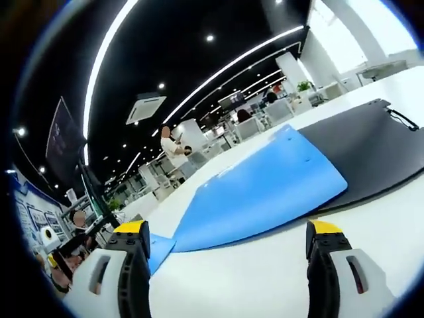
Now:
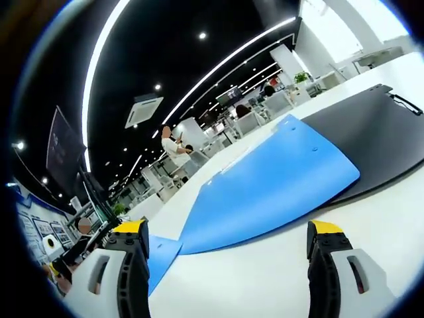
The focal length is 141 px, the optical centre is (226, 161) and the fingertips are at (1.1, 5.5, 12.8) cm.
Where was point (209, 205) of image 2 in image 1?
[204, 206]
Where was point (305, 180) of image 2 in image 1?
[294, 189]
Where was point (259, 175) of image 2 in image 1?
[252, 182]
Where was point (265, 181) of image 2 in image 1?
[257, 187]
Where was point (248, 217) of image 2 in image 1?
[241, 219]
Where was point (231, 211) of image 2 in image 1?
[225, 213]
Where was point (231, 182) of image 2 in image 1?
[227, 185]
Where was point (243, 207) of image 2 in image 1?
[236, 210]
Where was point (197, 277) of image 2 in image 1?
[189, 274]
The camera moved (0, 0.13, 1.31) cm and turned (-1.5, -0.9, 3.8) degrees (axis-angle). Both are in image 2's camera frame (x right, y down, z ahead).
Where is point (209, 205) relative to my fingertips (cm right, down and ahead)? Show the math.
Same point in image 1: (204, 206)
Lens distortion: small
Corrected for the turn = (204, 206) rotated by (1.5, 0.9, -3.8) degrees = (209, 203)
Disparity in y = 203 − 205 = -2 px, too small to triangulate
Depth ≈ 30.6 cm
Right of the camera ≈ -4.1 cm
Down from the camera ≈ 10.1 cm
Offset = (right, down, depth) − fingertips = (-4.1, 10.1, 30.6) − (1.1, 5.5, 12.8) = (-5.2, 4.6, 17.8) cm
If I closed now, would that point be between the fingertips? no
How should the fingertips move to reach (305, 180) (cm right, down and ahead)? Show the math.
Same point in image 1: (294, 189)
Lens distortion: too large to triangulate
Depth ≈ 15.0 cm
Right of the camera ≈ 9.5 cm
Down from the camera ≈ 2.4 cm
Offset = (right, down, depth) − fingertips = (9.5, 2.4, 15.0) − (1.1, 5.5, 12.8) = (8.4, -3.1, 2.2) cm
If I closed now, would that point be between the fingertips? no
